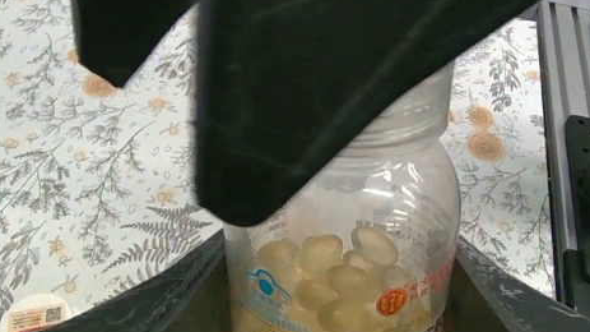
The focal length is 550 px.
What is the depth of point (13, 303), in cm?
42.6
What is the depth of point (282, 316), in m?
0.106
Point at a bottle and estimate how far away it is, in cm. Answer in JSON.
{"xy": [340, 268], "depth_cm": 9.8}
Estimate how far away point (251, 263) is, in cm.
10.6
